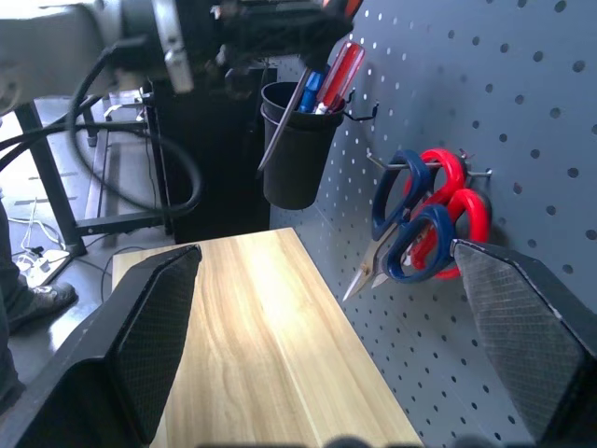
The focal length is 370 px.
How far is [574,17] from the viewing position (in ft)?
0.59

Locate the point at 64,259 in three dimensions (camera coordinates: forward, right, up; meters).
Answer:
(1.503, -0.949, -0.154)

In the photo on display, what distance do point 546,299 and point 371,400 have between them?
1.191ft

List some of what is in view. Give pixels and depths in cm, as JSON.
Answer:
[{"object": "thin shaft", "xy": [281, 131], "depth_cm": 32.3}]

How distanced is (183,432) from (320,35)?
36.7cm

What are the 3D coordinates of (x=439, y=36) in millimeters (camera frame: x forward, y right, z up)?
(262, 105, 134)

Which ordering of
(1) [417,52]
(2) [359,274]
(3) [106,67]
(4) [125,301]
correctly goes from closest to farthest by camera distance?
(4) [125,301], (3) [106,67], (1) [417,52], (2) [359,274]

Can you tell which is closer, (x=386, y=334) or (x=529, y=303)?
(x=529, y=303)

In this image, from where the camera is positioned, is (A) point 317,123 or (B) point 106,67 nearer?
(B) point 106,67

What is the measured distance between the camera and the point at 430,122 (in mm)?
282

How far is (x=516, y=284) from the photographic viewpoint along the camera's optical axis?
7.7cm

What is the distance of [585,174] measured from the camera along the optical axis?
0.18 meters

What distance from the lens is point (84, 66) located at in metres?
0.21

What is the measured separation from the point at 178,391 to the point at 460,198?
338 millimetres

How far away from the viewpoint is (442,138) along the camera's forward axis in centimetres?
27.2

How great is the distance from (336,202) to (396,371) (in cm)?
20.7

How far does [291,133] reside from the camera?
328mm

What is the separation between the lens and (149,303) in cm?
7.2
